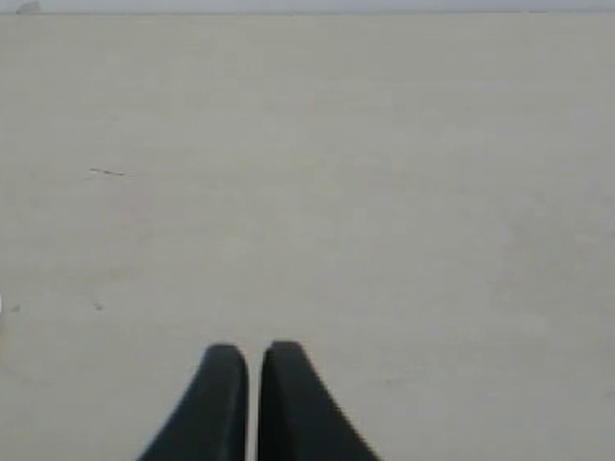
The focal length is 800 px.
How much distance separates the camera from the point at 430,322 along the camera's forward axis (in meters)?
0.383

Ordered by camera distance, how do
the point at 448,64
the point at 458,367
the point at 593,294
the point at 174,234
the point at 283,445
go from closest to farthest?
1. the point at 283,445
2. the point at 458,367
3. the point at 593,294
4. the point at 174,234
5. the point at 448,64

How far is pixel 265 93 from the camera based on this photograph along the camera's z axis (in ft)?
1.828

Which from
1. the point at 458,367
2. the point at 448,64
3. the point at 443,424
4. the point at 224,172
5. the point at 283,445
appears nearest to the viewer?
the point at 283,445

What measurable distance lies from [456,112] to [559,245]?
0.144 m

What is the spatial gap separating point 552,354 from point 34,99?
378mm

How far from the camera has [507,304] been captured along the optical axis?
394 millimetres

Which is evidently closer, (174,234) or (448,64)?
(174,234)

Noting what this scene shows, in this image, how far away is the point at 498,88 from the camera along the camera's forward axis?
0.567 meters

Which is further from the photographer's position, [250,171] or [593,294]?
[250,171]

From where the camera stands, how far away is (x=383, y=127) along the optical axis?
523 mm

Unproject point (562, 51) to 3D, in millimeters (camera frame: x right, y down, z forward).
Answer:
(193, -136, 616)

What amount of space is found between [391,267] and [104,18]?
1.250 ft

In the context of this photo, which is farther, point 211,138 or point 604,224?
point 211,138

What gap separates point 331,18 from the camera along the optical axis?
66.2 cm

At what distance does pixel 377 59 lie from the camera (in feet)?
1.978

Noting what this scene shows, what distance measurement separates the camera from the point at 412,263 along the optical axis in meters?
0.416

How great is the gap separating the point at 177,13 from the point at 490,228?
14.07 inches

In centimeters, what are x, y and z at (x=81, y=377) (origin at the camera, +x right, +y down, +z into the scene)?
(-9.9, 6.4, 35.1)

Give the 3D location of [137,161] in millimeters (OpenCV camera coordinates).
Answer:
(-105, -42, 486)

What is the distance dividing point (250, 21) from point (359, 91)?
0.147 meters

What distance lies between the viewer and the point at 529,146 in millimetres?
506

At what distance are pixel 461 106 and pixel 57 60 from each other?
302mm
